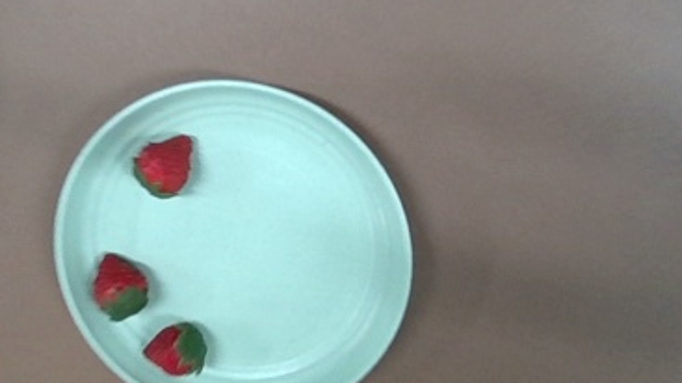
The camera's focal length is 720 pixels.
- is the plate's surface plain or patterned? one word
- Plain
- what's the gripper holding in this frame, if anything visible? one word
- Nothing
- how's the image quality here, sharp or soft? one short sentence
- It's a bit soft and low-res, but the main objects are still easy to make out.
- Give me the width of the berries at (119, 283), please. Give it in meters.
- about 0.034 metres
